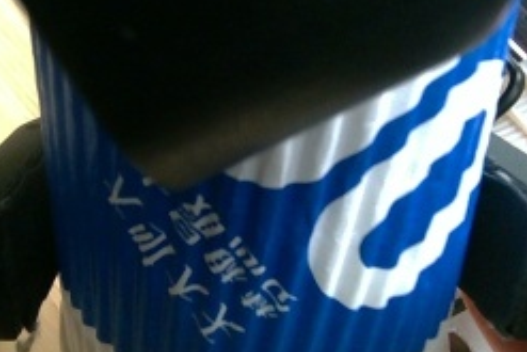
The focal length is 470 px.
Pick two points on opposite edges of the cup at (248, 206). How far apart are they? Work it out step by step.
Physical span ≈ 5.7 cm
Edges: (56, 221), (479, 189)
Span in the image = √((479 − 56)² + (221 − 189)²) = 424 px
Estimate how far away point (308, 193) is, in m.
0.049
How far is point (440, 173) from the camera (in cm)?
5.3
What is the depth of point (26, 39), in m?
0.211
